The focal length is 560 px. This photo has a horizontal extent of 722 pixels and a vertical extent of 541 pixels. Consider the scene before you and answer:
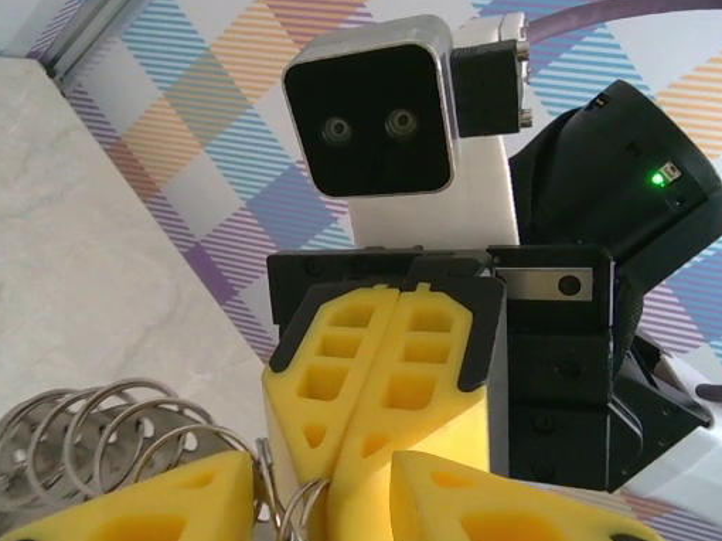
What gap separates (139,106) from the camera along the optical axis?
706mm

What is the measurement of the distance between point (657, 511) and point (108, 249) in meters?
0.720

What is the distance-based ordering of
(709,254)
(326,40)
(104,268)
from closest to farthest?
(326,40) < (104,268) < (709,254)

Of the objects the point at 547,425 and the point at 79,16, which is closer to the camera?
the point at 547,425

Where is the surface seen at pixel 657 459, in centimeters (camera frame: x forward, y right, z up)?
(27.4, 14.0, -9.0)

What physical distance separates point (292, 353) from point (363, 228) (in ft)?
0.198

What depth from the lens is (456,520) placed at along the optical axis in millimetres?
69

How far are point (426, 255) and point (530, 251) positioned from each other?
3.0 cm

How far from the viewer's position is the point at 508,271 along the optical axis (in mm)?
164

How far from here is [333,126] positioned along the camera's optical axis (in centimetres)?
15.0

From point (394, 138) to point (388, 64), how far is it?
1.9 cm

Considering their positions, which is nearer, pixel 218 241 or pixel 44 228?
pixel 44 228

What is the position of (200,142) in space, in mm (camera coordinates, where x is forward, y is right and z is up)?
(703, -208, 165)

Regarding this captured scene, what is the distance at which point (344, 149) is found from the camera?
153mm

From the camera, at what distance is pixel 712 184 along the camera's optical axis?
8.02 inches

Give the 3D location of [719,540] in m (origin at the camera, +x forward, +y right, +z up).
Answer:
(0.703, 0.433, -0.327)

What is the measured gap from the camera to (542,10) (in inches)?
22.90

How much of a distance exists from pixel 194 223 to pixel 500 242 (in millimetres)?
627

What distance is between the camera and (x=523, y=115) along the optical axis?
15.1 cm

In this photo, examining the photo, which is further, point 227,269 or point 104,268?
point 227,269

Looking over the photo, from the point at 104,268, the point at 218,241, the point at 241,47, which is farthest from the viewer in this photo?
the point at 218,241

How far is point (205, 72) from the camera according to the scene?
676 mm
